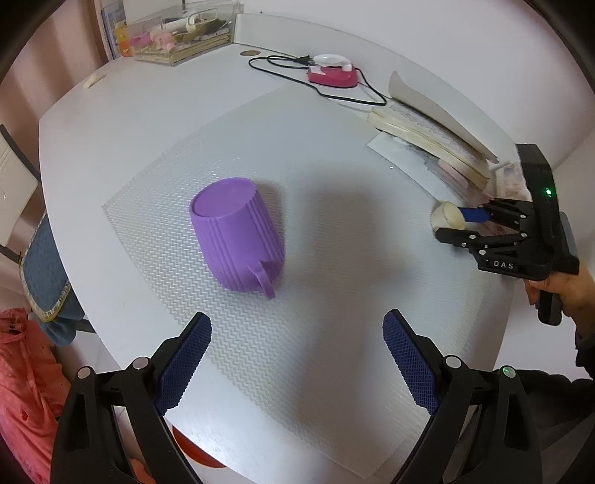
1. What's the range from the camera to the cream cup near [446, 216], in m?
0.214 m.
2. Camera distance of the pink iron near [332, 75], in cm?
30.9 cm.
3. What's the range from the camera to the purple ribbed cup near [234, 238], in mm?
151 mm.
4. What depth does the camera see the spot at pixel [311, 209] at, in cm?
22.4 cm.
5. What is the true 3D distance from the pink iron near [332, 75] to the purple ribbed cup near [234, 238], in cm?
36.4 cm.
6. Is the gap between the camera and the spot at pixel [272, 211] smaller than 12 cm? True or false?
False.
